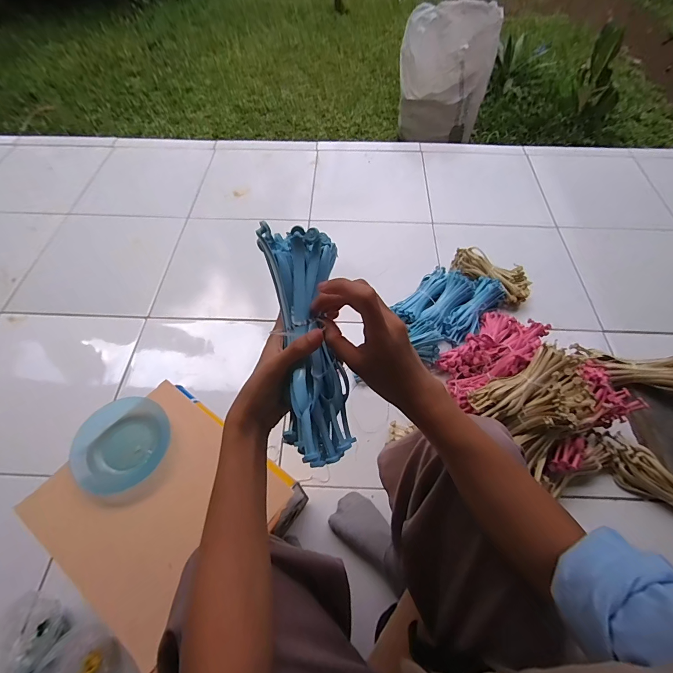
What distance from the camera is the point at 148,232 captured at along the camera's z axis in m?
1.082

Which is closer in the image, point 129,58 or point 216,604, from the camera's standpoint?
point 216,604

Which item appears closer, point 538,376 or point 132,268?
point 538,376

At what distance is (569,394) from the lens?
60.1 cm

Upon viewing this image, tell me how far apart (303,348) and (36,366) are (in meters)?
0.980

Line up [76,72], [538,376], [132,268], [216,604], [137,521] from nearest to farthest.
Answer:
[216,604], [137,521], [538,376], [132,268], [76,72]

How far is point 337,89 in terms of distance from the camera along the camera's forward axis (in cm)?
195.5

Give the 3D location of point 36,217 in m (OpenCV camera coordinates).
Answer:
(-0.933, -0.371, 1.074)

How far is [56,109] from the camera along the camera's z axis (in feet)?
5.717

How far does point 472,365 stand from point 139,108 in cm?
208.9

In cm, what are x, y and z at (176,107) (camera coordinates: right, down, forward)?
(-84.0, -120.5, 181.2)

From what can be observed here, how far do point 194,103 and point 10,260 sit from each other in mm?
1326

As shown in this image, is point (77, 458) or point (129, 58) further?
point (129, 58)

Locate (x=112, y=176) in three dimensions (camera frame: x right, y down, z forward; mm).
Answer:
(-786, -562, 1209)

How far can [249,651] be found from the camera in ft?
0.776

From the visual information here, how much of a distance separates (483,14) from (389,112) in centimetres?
65.7

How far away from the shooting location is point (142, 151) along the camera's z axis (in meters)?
1.263

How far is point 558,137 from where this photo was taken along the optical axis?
65.67 inches

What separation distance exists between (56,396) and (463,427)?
1047 mm

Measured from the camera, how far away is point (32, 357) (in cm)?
90.0

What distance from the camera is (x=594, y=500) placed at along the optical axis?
66.3 cm

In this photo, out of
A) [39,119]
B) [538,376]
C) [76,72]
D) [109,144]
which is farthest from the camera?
[76,72]

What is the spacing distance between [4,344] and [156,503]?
0.745 m
